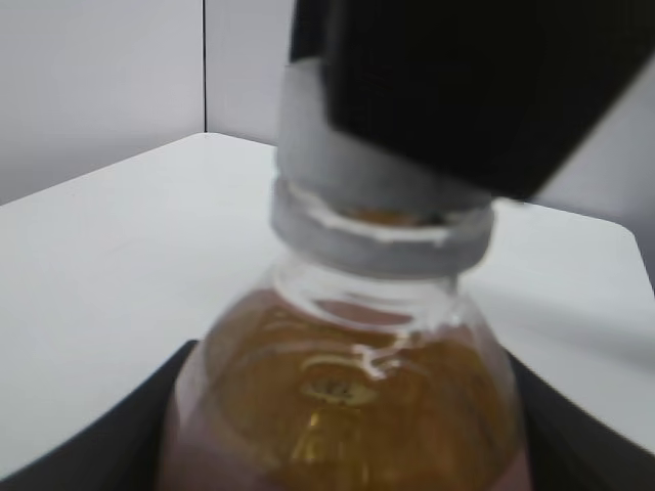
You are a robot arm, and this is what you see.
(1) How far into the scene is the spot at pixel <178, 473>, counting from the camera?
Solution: 9.5 cm
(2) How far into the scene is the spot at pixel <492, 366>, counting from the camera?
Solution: 10.2 cm
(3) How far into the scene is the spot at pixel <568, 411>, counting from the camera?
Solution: 8.6 cm
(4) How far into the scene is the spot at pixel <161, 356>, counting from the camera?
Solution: 30.6 cm
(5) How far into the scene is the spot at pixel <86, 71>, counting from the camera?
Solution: 56.8 cm
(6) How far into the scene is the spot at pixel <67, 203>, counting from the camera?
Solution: 47.3 cm
